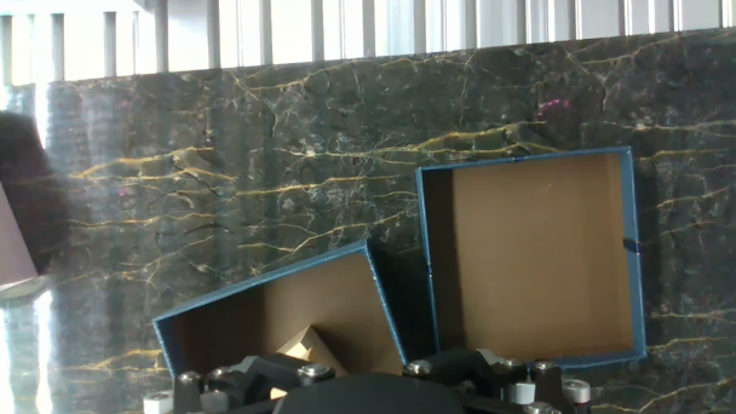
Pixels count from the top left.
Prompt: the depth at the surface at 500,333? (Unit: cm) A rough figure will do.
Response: 42 cm

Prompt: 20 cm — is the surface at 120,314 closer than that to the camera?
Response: No

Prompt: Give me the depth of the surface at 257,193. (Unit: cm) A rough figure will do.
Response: 42 cm

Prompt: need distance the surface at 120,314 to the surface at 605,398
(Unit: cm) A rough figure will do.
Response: 38 cm

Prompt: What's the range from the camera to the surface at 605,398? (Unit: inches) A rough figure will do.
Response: 17 in

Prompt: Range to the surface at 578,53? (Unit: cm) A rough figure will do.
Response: 42 cm

